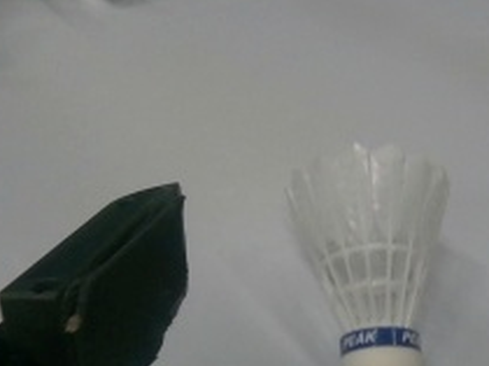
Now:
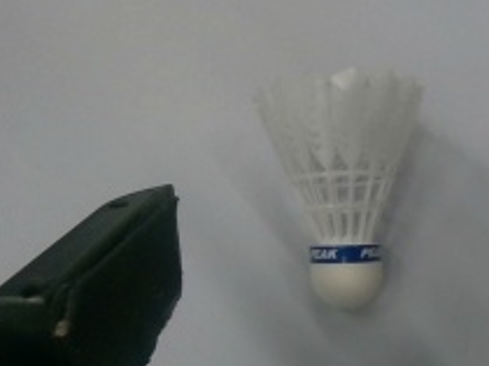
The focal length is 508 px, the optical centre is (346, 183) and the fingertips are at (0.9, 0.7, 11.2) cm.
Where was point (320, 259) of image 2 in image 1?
[355, 346]
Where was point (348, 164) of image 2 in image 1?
[386, 236]
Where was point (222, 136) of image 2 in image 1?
[241, 247]
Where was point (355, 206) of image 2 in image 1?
[392, 285]
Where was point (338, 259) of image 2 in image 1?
[376, 343]
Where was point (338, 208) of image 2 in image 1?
[376, 287]
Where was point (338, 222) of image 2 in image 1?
[375, 304]
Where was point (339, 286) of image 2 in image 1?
out of view
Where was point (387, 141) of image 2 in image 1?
[423, 220]
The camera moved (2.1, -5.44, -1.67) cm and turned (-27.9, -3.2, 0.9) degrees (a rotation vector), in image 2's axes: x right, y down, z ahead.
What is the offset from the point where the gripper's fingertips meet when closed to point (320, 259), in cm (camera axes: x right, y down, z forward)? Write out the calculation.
Match in image 1: (355, 346)
Lens distortion: small
With the camera's turn undone = (355, 346) rotated by (27.9, 3.2, -0.9) degrees = (384, 92)
Parallax in y = 92 - 259 = -167 px
Pixels from centre = 92 - 183 = -91 px
Depth = (focal length · move down - pixels from centre · move ahead) / parallax = (508 · (-5.44) - (-91) · (-1.67)) / (-167) = (-2763.52 - 151.97) / (-167) = -2915.49 / (-167) = 17.5 cm
Right of the camera = (x - centre x) · depth / focal length = (320 - 346) · 17.5 / 508 = -0.9 cm
Down from the camera = (y - centre y) · depth / focal length = (259 - 183) · 17.5 / 508 = 2.6 cm
Offset = (right, down, depth) - fingertips = (-0.9, 2.6, 17.5) - (0.9, 0.7, 11.2) = (-1.8, 1.9, 6.3) cm
Would the fingertips close on that exact spot? no
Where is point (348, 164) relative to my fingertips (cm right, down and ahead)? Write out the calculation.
Match in image 1: (386, 236)
Lens distortion: small
With the camera's turn undone = (386, 236) rotated by (27.9, 3.2, -0.9) degrees = (418, -23)
Parallax in y = -23 - 164 = -187 px
Pixels from centre = -23 - 183 = -206 px
Depth = (focal length · move down - pixels from centre · move ahead) / parallax = (508 · (-5.44) - (-206) · (-1.67)) / (-187) = (-2763.52 - 344.02) / (-187) = -3107.54 / (-187) = 16.6 cm
Right of the camera = (x - centre x) · depth / focal length = (348 - 346) · 16.6 / 508 = 0.1 cm
Down from the camera = (y - centre y) · depth / focal length = (164 - 183) · 16.6 / 508 = -0.6 cm
Offset = (right, down, depth) - fingertips = (0.1, -0.6, 16.6) - (0.9, 0.7, 11.2) = (-0.8, -1.3, 5.4) cm
Would the fingertips close on that exact spot? no
